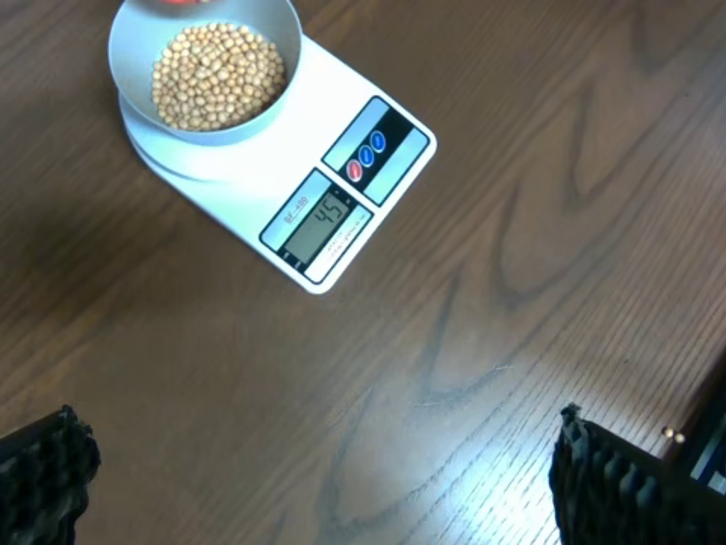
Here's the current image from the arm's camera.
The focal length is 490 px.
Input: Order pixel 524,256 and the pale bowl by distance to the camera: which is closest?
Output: the pale bowl
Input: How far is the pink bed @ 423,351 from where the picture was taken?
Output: no pink bed in view
